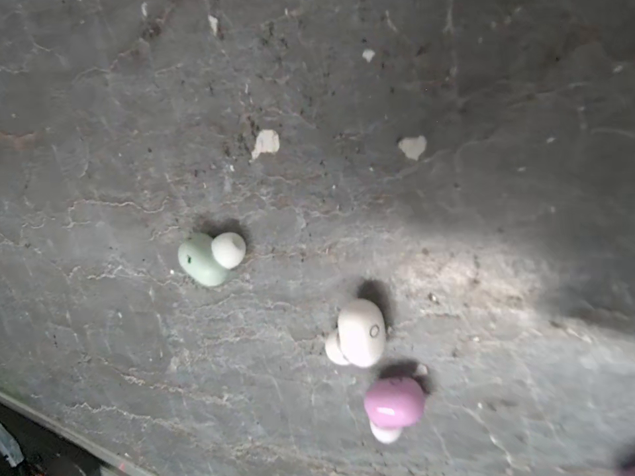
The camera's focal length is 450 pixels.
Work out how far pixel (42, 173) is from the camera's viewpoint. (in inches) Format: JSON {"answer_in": 8.8}
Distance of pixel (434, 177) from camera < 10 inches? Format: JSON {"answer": true}
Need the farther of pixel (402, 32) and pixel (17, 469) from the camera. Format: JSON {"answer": "pixel (17, 469)"}
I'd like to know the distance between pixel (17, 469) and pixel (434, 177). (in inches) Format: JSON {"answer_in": 14.3}
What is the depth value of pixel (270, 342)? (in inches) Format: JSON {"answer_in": 7.3}
